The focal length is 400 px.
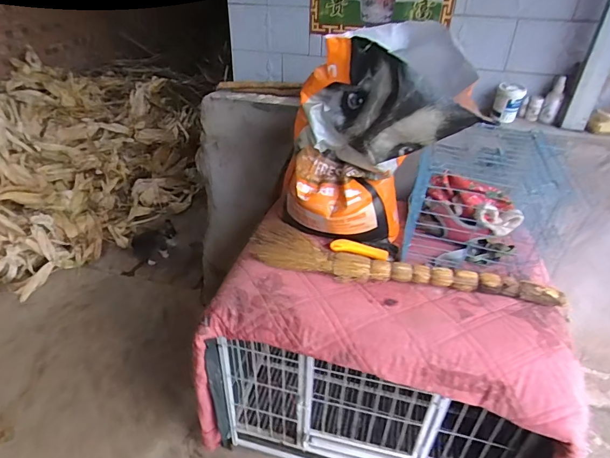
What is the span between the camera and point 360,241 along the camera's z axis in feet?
3.460

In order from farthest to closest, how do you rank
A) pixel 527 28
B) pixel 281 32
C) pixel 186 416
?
pixel 186 416 → pixel 281 32 → pixel 527 28

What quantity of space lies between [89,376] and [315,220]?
118.1 cm

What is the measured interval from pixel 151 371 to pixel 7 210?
3.306ft

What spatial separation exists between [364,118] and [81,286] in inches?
65.01

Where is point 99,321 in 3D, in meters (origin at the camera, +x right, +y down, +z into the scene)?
(-0.899, 0.404, 1.740)

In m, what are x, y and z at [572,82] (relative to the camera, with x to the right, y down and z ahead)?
(0.711, -0.389, 1.067)

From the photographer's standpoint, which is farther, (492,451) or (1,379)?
(1,379)

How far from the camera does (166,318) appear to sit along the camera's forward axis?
174.3 centimetres

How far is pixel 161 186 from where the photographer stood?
2330mm

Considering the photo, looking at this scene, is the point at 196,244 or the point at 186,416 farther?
the point at 196,244

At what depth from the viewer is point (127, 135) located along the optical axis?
2.454 m

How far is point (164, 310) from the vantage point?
5.820 ft

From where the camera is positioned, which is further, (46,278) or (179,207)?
(179,207)

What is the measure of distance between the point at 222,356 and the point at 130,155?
5.748 ft

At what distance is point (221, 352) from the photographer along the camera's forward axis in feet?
3.383

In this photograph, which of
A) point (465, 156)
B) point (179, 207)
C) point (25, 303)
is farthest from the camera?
point (179, 207)

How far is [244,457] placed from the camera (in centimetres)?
132.7

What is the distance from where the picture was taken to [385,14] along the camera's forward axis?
1.148 m

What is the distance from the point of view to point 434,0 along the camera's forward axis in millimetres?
1083

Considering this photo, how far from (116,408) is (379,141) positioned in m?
1.348

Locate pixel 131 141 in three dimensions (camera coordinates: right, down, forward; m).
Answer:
(-1.059, -0.532, 2.436)

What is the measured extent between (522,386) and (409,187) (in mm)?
651
